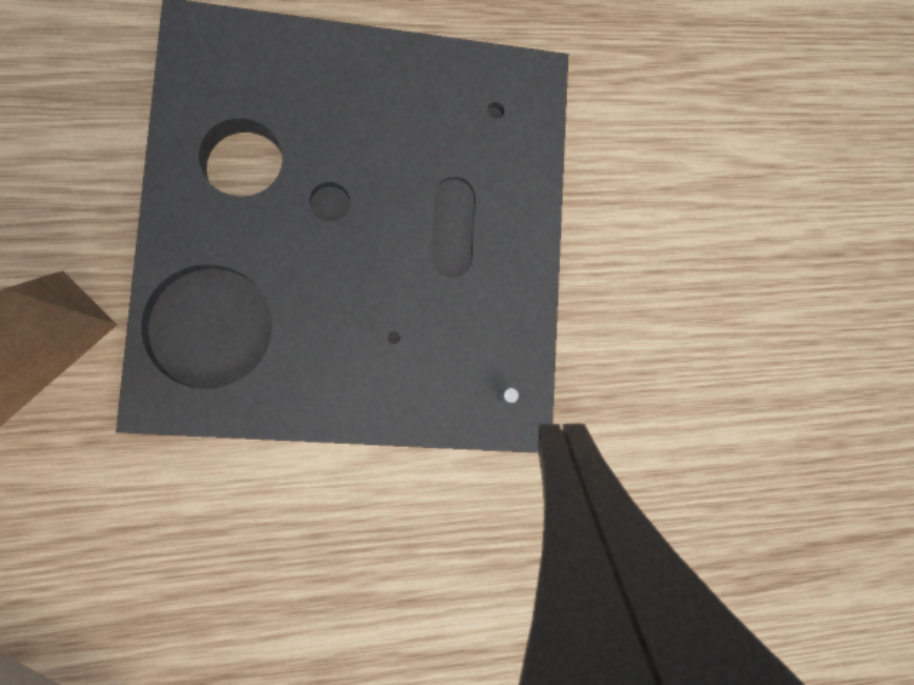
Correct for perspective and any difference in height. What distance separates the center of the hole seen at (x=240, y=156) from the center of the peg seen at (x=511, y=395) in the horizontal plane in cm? 14
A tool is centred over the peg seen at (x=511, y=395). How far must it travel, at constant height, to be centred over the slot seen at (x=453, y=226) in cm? 7
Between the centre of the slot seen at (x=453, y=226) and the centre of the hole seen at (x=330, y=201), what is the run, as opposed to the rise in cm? 5
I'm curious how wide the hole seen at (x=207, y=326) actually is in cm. 5
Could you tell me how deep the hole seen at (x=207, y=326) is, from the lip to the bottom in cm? 1
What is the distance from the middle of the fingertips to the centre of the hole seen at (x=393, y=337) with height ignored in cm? 5
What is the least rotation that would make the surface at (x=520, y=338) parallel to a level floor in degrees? 0
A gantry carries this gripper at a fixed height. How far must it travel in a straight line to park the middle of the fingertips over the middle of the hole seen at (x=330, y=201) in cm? 11
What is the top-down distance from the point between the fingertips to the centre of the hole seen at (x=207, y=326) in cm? 11
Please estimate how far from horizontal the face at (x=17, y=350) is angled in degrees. 90
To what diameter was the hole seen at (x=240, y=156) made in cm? 3
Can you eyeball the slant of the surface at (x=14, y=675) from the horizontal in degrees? 90
